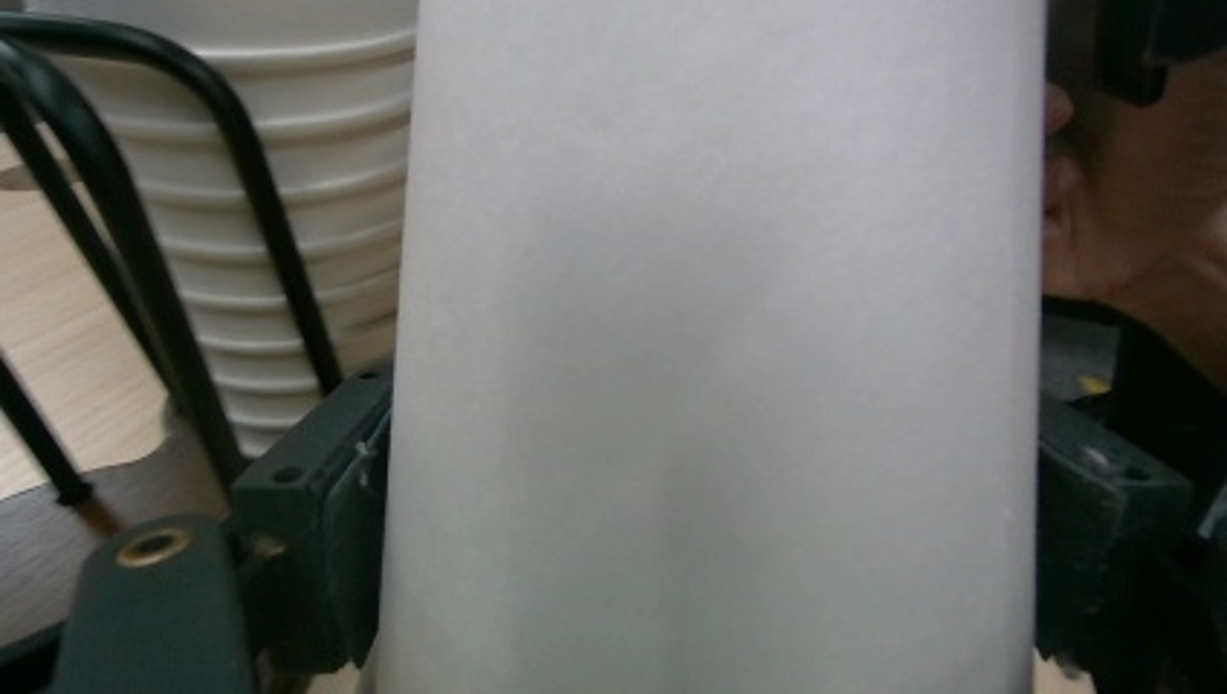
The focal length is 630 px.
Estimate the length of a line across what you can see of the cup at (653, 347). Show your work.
Actual size: about 6.6 cm
Opposite edges: (397, 347), (1037, 347)
Apparent size = 1037 - 397 = 640 px
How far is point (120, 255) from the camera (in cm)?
10.4
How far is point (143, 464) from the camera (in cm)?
17.9
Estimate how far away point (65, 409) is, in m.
0.21
